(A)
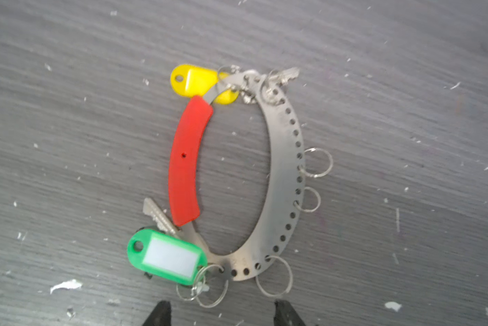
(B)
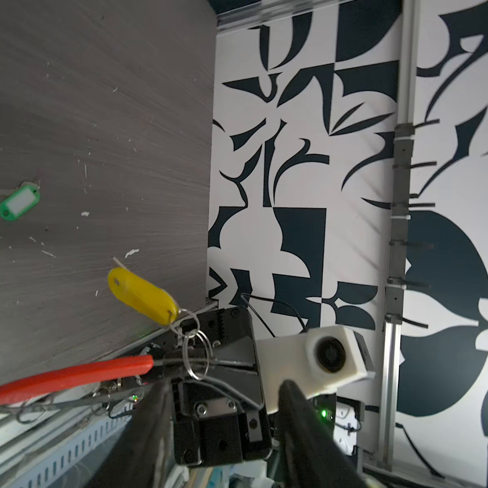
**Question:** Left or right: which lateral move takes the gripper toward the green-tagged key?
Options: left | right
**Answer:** left

